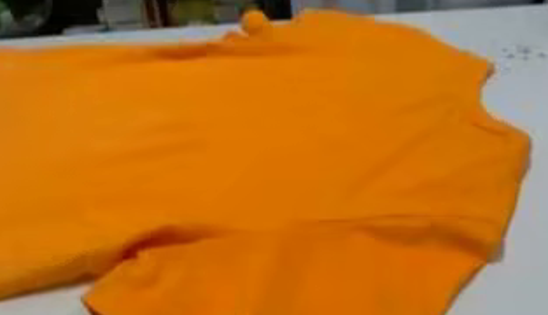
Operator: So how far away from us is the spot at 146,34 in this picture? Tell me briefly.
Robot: The camera sees the spot at 146,34 at a depth of 72.2 cm.
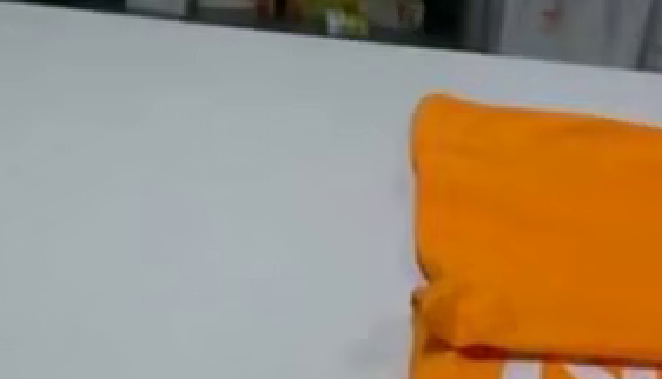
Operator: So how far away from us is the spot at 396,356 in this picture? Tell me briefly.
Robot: The camera sees the spot at 396,356 at a depth of 28.6 cm.
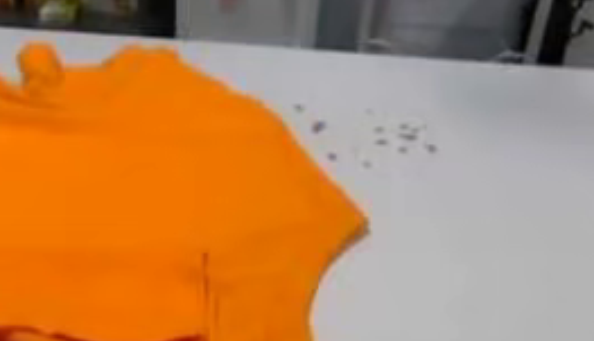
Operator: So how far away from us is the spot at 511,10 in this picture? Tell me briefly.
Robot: The camera sees the spot at 511,10 at a depth of 191.6 cm.
